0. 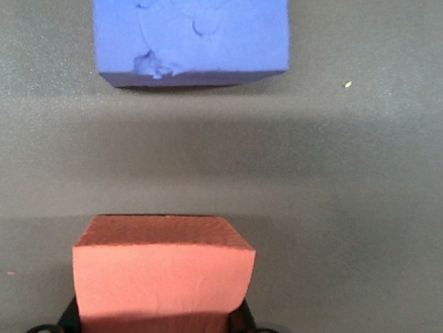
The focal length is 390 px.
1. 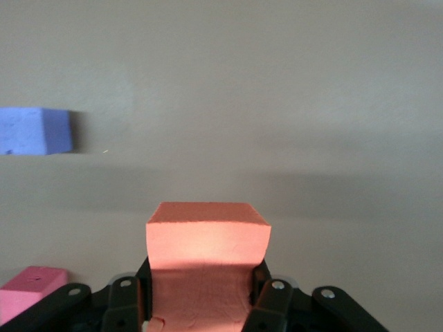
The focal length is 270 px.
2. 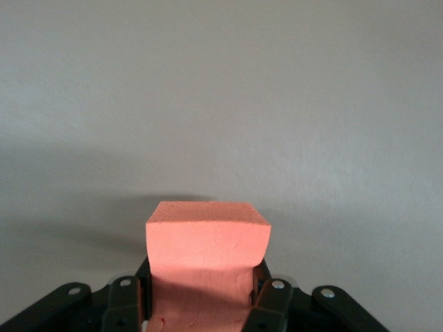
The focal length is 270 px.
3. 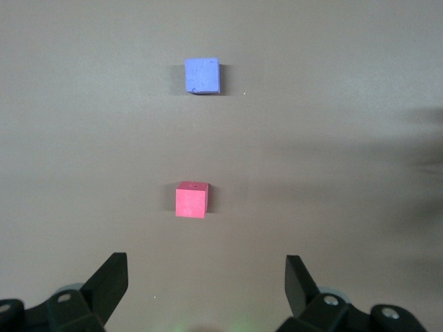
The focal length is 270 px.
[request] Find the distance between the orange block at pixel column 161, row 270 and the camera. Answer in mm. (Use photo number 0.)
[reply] 124 mm
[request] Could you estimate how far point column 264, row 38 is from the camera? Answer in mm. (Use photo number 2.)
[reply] 236 mm
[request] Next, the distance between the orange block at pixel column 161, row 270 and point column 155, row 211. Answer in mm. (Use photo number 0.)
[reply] 62 mm
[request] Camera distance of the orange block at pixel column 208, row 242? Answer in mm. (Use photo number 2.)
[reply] 126 mm
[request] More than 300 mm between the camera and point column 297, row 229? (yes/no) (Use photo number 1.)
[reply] yes
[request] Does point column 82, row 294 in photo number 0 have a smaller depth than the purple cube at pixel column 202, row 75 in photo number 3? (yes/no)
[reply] yes
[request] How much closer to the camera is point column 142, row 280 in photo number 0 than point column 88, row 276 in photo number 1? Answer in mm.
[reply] 303 mm
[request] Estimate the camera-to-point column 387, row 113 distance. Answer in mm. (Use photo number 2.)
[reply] 257 mm
